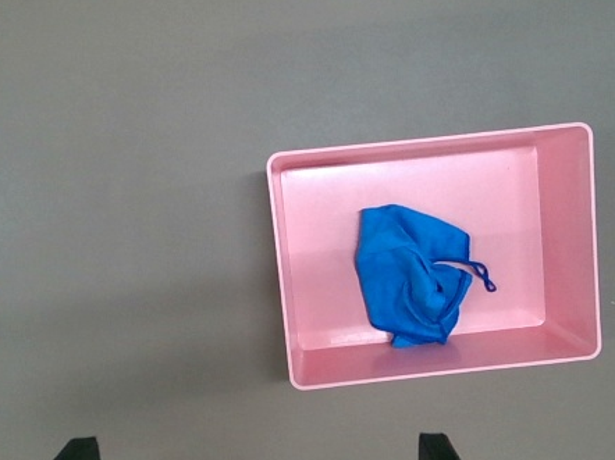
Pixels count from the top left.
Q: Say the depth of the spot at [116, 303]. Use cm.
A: 63 centimetres
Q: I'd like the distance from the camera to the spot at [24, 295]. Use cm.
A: 62 centimetres
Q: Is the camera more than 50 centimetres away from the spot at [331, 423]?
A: Yes
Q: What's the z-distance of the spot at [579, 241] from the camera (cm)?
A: 57 centimetres
